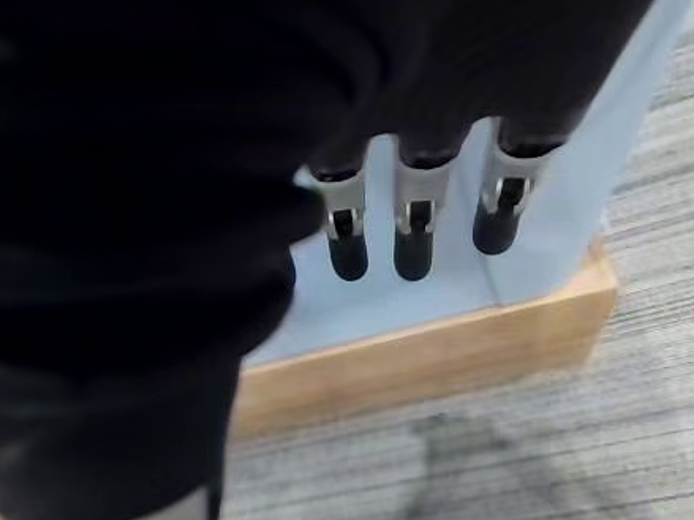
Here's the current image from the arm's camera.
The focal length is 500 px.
how much further is the spot at pixel (396,495) than the spot at pixel (544,89) from the cam
a. 227 mm
b. 445 mm
b
how much deeper in the frame is the spot at pixel (519,335) than the spot at pixel (256,283)
a. 421 mm
b. 234 mm
a
The spot at pixel (593,399) or the spot at pixel (690,217): which one is nearer the camera?
a. the spot at pixel (593,399)
b. the spot at pixel (690,217)
a
What's the depth to the spot at pixel (304,411)?
a. 577 mm
b. 986 mm
a
